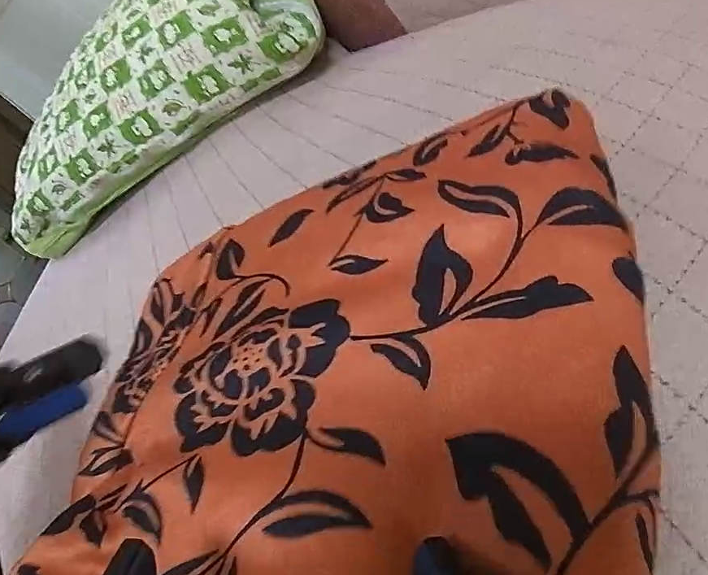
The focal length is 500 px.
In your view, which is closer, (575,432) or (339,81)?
(575,432)

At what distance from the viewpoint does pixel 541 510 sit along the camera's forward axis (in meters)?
0.10

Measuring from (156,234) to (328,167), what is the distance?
0.21 m

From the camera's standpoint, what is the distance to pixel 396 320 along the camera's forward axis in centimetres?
16.5

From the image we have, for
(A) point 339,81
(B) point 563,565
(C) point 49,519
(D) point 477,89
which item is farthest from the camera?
(A) point 339,81

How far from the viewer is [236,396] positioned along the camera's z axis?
18.3cm

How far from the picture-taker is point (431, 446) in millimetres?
130

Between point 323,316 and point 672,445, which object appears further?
point 323,316

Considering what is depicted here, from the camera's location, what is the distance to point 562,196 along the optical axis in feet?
0.54

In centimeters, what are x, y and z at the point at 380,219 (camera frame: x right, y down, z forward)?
(1.1, -2.8, 20.4)

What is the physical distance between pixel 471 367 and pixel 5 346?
0.72 metres

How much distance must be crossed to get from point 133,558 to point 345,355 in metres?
0.10

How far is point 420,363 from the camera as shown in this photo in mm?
148

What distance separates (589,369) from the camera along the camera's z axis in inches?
4.76

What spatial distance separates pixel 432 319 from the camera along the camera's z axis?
15.8 cm

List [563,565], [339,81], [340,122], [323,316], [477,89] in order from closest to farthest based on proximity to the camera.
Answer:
1. [563,565]
2. [323,316]
3. [477,89]
4. [340,122]
5. [339,81]

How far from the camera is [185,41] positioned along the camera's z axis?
496 millimetres

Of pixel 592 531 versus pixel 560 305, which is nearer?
pixel 592 531

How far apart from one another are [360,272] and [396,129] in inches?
8.56

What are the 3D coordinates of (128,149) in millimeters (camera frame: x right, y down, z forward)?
(-263, -182, 556)

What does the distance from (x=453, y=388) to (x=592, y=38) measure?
36.1cm

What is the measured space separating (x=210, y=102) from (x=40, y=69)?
838mm

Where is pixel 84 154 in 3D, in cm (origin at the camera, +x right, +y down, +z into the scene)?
(-32.3, -18.6, 55.3)
